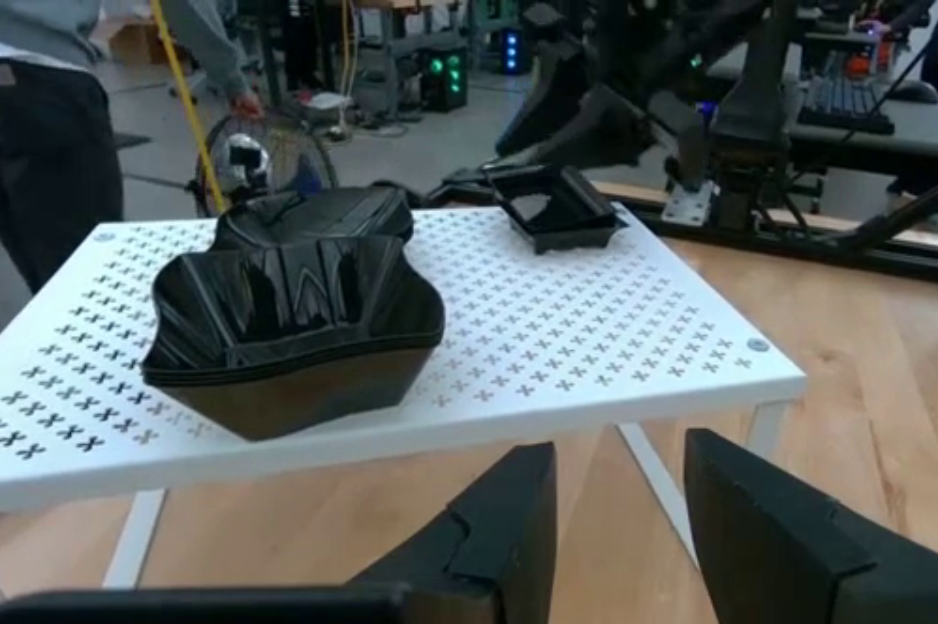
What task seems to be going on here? A robot setup appears to be handling or sorting black containers on a small table.
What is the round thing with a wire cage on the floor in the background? It looks like a floor fan.
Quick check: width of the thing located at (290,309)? Around 0.09 m
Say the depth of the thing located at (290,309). Around 0.24 m
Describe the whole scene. A white table with a pattern of x-shaped cutouts stands on a wooden surface, holding several shiny black containers. Dark gripper fingers reach in from the bottom, and another dark robot arm is behind the table on the right. In the background, a person in a grey top stands at the left of a workshop-like room with computers and other equipment.
